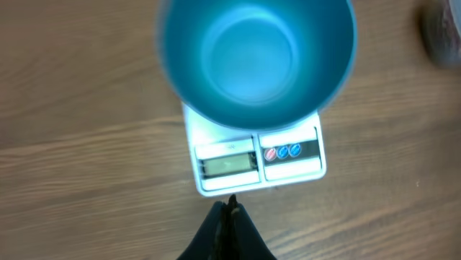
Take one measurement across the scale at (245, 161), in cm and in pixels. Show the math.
True span ~ 15.4 cm
Edges: (190, 151), (321, 132)
Apparent span = sqrt((321 - 190)**2 + (151 - 132)**2) = 132 px
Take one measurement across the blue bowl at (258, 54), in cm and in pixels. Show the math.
True span ~ 15.8 cm
Edges: (164, 65), (352, 65)
Apparent span = 352 - 164 = 188 px
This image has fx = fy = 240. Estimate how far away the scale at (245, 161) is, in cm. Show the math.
Depth = focal length * true span / apparent span = 240 * 15.4 / 132 = 28.0 cm
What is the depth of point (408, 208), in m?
0.28
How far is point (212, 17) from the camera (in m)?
0.25
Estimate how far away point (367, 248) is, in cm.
28.2
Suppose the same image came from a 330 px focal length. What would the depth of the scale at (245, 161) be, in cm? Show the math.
Depth = focal length * true span / apparent span = 330 * 15.4 / 132 = 38.5 cm
